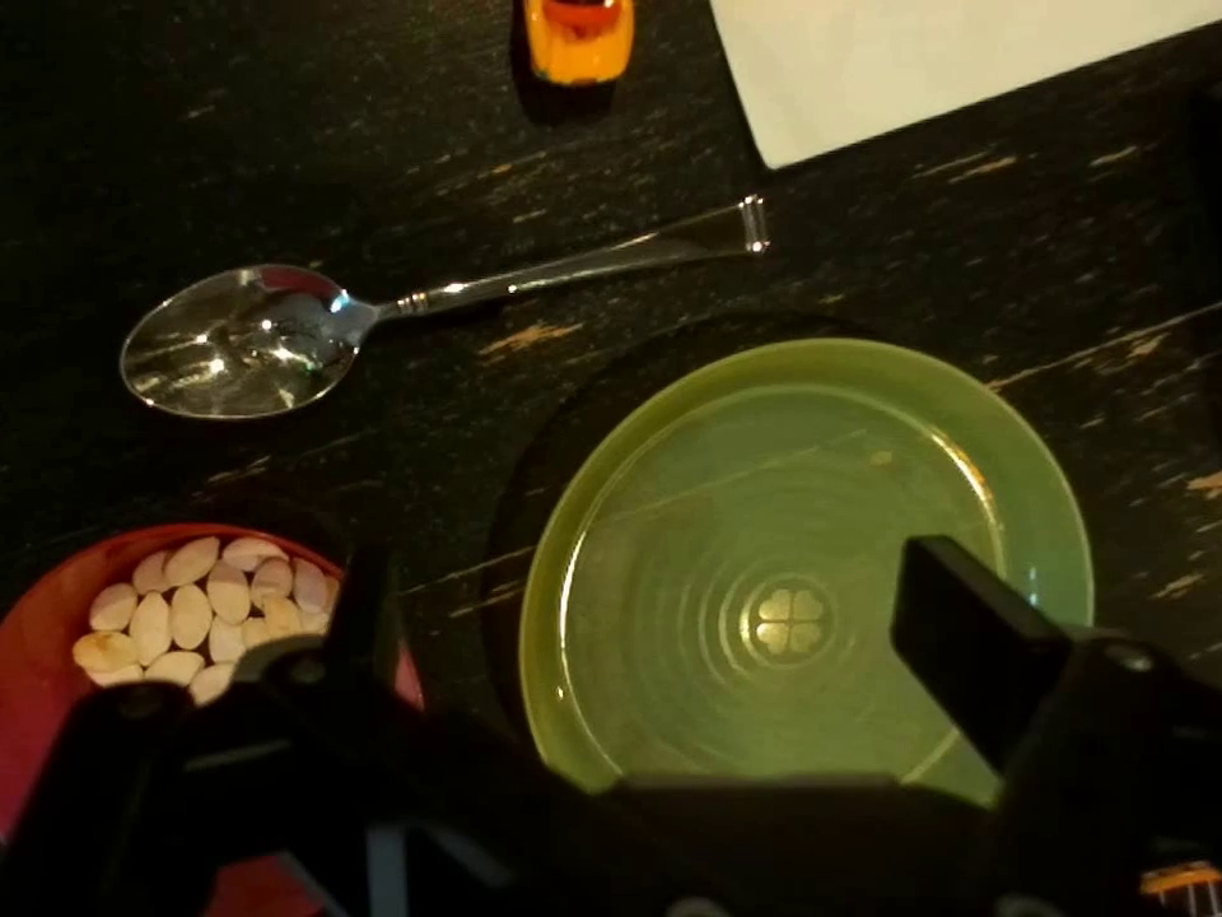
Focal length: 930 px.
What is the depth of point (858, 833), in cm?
8.9
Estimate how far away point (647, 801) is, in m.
0.091
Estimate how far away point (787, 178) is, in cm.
28.4
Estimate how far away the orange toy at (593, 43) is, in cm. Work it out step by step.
Actual size ≈ 2.9 cm
Endpoints: (527, 43), (633, 43)
Apparent size = 633 − 527 = 106 px
Depth = focal length × actual size / apparent size = 930 × 2.9 / 106 = 25.4 cm
